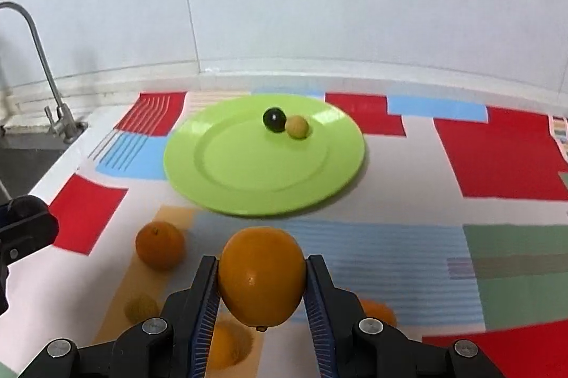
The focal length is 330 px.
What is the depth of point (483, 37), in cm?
34.2
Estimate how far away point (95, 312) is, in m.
0.226
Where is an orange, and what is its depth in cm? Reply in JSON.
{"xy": [261, 263], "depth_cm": 10.3}
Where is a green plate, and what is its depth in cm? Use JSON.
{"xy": [223, 160], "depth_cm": 35.8}
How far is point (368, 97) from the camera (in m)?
0.420
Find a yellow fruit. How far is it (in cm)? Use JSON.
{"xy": [140, 308], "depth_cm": 20.8}
